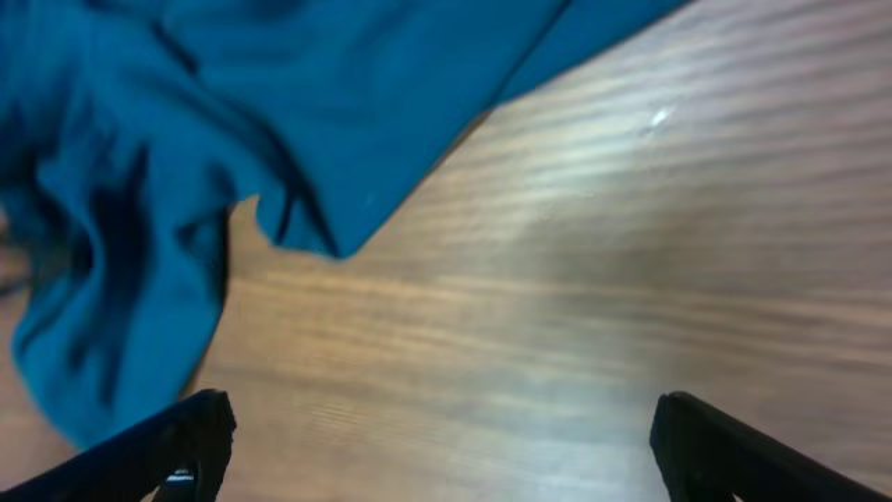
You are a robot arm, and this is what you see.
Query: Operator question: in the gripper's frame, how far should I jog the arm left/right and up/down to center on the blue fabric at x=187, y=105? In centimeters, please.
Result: 17.0cm to the left, 3.4cm up
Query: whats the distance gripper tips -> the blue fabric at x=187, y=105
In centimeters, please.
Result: 29.4cm
